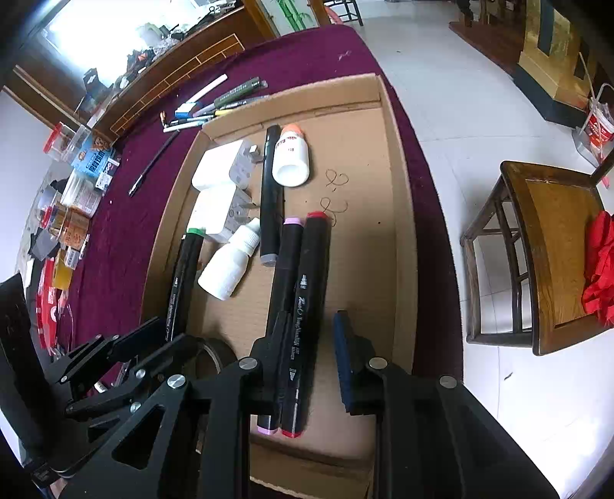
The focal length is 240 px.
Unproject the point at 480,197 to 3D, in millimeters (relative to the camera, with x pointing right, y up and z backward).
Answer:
(762, 275, -817)

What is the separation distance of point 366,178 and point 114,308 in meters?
0.357

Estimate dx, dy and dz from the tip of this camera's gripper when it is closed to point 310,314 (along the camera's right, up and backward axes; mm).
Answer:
(0, 4, -7)

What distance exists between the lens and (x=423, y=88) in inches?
42.65

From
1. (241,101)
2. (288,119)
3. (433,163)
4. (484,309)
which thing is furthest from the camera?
(433,163)

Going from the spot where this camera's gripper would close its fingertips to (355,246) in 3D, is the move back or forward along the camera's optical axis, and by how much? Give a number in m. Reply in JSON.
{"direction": "forward", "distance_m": 0.024}

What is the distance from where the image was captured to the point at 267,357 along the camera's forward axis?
8.4cm

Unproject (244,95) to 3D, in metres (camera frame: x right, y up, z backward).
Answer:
(-0.094, 0.241, -0.275)

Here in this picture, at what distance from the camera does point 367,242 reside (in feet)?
0.495

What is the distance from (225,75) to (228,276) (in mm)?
430

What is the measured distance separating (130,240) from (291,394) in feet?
1.029

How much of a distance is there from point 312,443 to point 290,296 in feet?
0.337

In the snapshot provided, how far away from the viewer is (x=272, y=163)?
18.6 cm

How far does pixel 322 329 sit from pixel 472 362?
2.809 ft

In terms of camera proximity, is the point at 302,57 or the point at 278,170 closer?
the point at 278,170

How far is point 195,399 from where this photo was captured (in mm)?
61

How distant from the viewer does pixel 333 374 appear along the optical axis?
13.3cm

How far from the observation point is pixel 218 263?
16.4cm

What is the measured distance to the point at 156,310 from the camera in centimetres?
18.3

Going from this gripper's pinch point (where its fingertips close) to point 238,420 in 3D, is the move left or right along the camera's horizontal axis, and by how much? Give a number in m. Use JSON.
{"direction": "left", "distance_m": 0.020}

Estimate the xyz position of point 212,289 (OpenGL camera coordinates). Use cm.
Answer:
(-6.9, -2.2, -16.0)

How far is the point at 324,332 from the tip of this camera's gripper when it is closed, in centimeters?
1.9

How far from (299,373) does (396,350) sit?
0.057 m

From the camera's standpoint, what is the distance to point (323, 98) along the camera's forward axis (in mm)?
182

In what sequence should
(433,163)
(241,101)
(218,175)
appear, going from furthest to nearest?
1. (433,163)
2. (241,101)
3. (218,175)

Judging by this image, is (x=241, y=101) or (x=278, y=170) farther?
(x=241, y=101)

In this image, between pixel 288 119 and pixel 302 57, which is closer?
pixel 288 119
